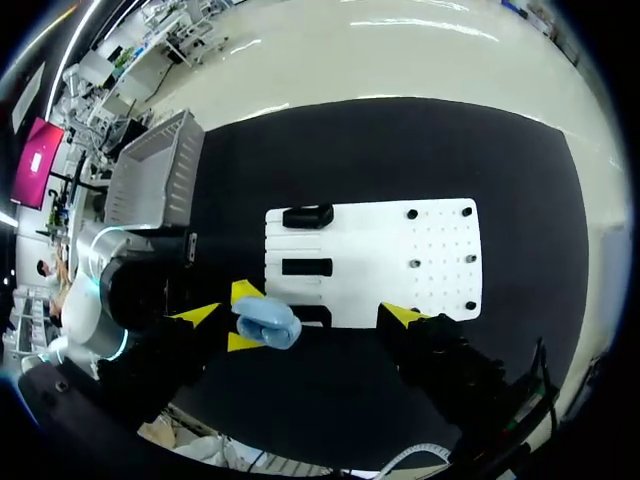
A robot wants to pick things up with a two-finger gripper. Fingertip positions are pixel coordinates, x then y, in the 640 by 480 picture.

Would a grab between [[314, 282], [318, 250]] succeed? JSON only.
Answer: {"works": true}

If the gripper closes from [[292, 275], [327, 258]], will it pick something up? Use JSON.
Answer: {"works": false, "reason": "too_narrow"}

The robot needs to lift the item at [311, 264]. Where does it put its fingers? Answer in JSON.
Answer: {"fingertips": [[310, 283], [311, 251]]}

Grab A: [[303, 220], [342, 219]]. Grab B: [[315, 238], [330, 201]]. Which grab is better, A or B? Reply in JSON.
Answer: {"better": "B", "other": "finger_hits_object"}

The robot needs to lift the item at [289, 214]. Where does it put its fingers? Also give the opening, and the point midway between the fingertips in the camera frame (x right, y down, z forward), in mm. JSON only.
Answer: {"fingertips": [[311, 202], [311, 237]], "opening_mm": 47, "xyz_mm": [4, -18, 271]}

